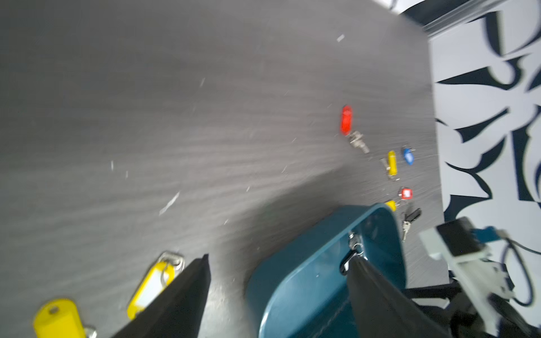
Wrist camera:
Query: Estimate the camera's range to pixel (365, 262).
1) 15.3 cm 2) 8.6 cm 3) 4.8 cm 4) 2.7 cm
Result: 2
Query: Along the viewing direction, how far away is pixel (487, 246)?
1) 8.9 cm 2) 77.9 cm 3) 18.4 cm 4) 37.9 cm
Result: 3
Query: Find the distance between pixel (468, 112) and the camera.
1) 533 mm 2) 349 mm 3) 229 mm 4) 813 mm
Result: 1
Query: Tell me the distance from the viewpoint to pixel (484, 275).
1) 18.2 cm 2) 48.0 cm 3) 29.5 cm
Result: 1
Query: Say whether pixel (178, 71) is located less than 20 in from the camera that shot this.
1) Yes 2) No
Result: 1
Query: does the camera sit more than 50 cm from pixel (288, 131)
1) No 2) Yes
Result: 1
